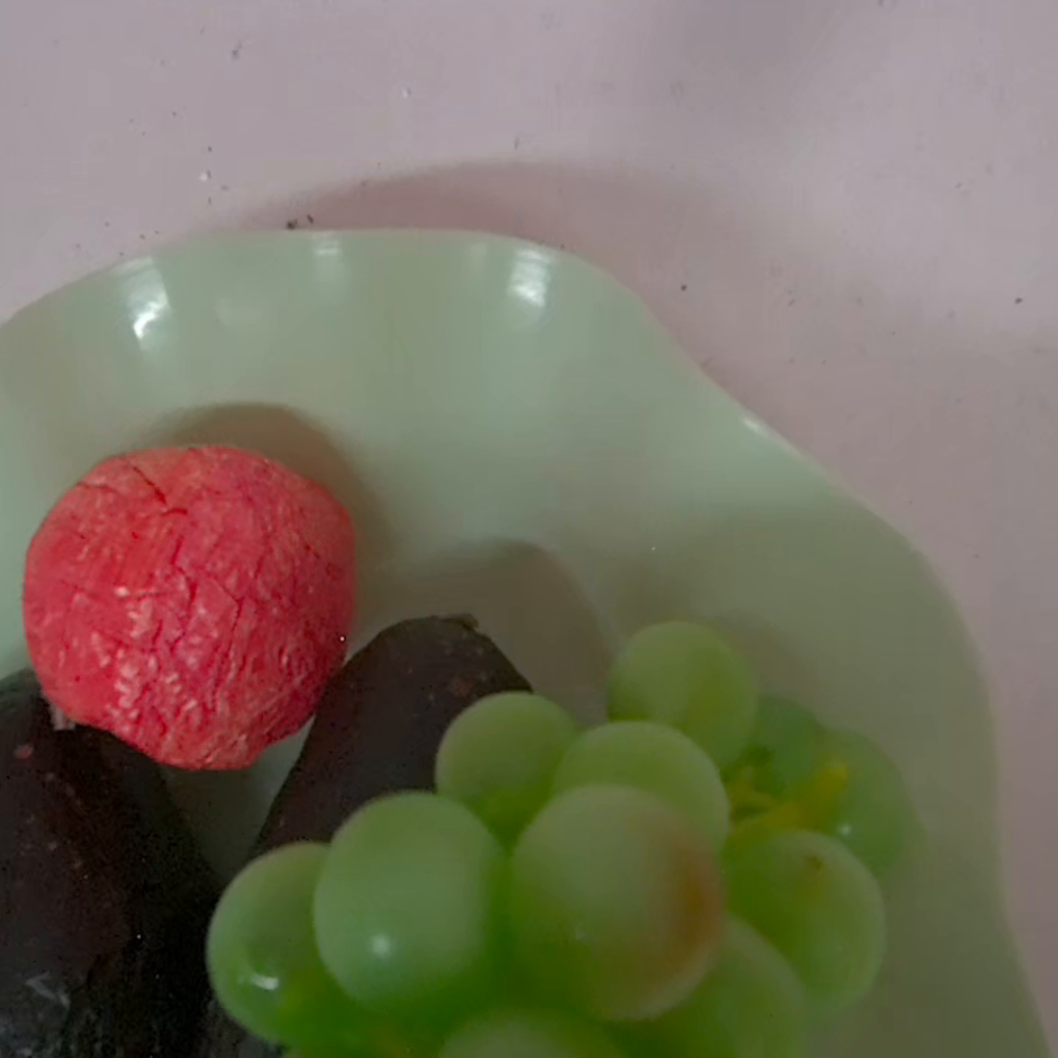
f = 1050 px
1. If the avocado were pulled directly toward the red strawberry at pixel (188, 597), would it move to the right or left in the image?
Left
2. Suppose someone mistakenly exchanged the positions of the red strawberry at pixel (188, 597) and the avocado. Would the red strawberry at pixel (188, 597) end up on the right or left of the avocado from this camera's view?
Right
